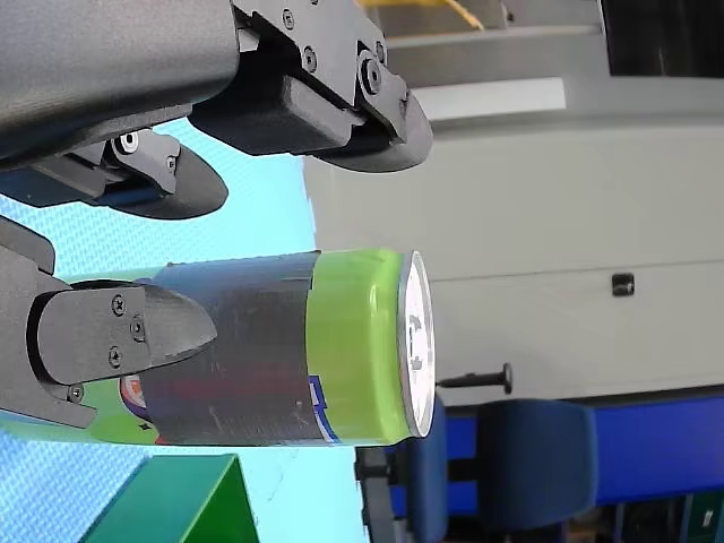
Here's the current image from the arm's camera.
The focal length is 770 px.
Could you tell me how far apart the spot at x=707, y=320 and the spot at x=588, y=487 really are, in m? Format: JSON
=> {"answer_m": 0.76}
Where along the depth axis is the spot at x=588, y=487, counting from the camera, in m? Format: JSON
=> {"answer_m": 2.34}
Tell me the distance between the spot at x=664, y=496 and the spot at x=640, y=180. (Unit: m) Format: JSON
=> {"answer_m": 1.22}
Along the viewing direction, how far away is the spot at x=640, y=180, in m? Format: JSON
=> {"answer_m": 2.40}
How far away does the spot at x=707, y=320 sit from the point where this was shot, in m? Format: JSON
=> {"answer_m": 2.42}
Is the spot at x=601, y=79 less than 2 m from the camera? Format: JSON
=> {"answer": false}
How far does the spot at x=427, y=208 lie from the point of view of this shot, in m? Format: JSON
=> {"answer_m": 2.61}
